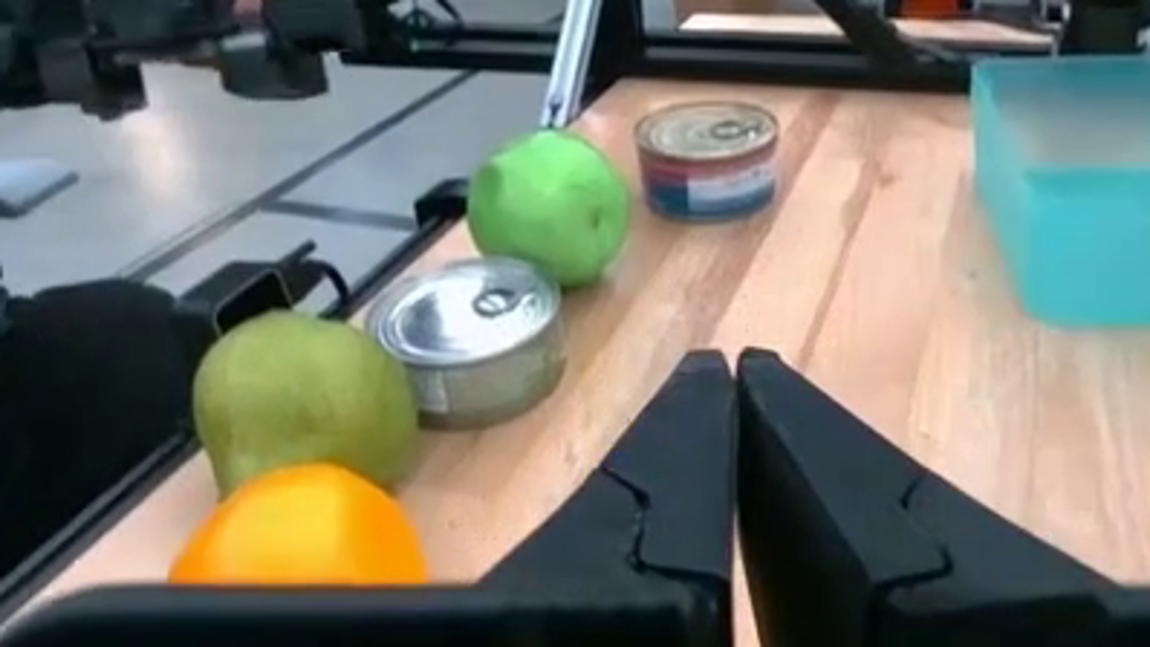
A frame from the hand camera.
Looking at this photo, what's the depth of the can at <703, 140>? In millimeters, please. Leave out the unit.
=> 541
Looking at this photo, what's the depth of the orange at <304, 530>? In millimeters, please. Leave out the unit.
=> 254
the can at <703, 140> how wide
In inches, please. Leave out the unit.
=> 3.0
